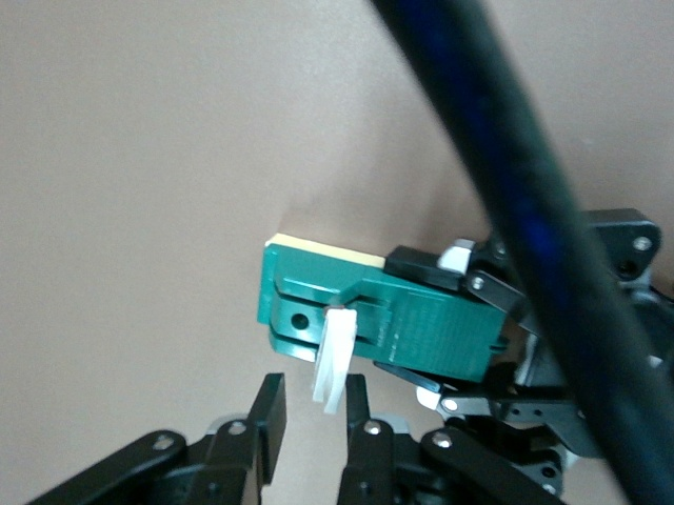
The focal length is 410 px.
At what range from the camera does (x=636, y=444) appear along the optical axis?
0.131 m

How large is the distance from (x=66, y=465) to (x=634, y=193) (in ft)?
1.377

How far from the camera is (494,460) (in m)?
0.102

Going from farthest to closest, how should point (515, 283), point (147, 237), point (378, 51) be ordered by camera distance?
point (147, 237)
point (378, 51)
point (515, 283)

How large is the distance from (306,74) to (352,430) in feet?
0.514

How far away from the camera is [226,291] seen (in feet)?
0.782

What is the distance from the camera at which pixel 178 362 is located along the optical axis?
0.862ft

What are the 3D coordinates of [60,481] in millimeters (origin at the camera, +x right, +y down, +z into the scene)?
(-225, 183, 325)

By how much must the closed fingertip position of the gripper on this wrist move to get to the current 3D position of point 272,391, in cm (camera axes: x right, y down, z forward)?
(-1.3, -1.0, -1.8)

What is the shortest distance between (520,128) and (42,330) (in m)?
0.318

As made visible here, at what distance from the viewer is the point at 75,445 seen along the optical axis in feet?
1.011

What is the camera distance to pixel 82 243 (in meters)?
0.249

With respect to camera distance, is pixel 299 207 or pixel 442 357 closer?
pixel 442 357

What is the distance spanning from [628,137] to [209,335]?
0.241 metres

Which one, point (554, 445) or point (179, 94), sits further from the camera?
point (179, 94)

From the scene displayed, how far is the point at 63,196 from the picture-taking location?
0.791ft

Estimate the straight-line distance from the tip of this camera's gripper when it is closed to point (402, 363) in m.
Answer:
0.051

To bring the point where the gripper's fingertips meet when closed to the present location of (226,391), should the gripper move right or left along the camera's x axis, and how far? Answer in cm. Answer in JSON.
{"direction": "left", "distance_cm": 6.2}

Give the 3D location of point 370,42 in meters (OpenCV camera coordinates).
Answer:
(0.014, -0.095, 0.182)

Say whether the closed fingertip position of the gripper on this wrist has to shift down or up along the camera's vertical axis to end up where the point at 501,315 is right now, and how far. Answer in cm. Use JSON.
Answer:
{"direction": "up", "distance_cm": 3.3}

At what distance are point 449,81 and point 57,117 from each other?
0.212 m

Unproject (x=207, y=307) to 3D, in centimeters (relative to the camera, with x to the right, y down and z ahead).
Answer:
(-7.9, 3.2, 24.4)

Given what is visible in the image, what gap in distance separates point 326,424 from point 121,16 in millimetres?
253

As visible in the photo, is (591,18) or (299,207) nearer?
(591,18)

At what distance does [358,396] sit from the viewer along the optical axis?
14.1 cm

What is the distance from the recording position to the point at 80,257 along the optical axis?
0.252 meters

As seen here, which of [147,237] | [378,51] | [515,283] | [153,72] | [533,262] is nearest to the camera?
[533,262]
